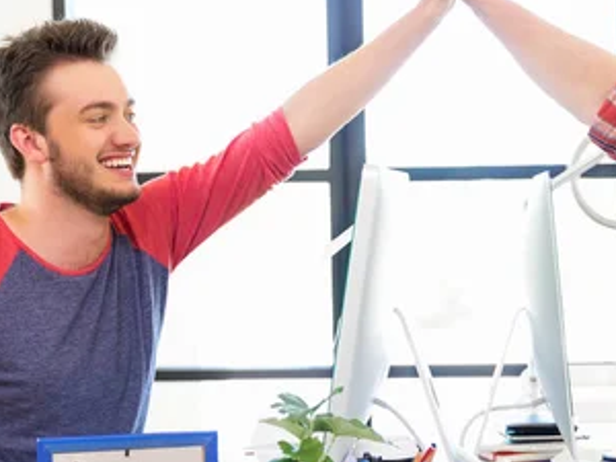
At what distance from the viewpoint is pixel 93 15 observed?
13.6 ft

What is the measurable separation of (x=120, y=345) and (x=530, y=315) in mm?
658

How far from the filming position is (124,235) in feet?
6.49

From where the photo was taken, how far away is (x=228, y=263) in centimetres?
408

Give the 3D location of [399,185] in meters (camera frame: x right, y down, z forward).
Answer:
(0.14, -0.07, 1.83)

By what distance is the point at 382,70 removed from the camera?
208 cm

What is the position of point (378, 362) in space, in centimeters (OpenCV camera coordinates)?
(11, 20, 187)

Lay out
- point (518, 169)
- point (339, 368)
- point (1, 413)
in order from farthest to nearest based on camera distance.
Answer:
point (518, 169) > point (1, 413) > point (339, 368)

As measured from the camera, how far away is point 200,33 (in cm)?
408

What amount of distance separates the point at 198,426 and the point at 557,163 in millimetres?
1448

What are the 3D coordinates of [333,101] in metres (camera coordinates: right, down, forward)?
(0.04, -0.22, 2.08)

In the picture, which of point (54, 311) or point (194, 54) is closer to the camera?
point (54, 311)

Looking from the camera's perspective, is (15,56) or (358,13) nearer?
(15,56)

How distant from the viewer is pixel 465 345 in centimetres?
398

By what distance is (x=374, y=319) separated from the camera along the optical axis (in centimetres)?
166

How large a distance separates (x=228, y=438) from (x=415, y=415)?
24.3 inches

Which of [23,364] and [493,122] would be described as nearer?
[23,364]

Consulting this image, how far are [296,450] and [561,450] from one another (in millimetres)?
809

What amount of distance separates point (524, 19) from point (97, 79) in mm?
719

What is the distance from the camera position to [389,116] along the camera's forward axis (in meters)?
4.03

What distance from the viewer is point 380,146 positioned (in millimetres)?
4035

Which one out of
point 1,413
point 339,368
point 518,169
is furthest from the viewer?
point 518,169

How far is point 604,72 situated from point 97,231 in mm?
850
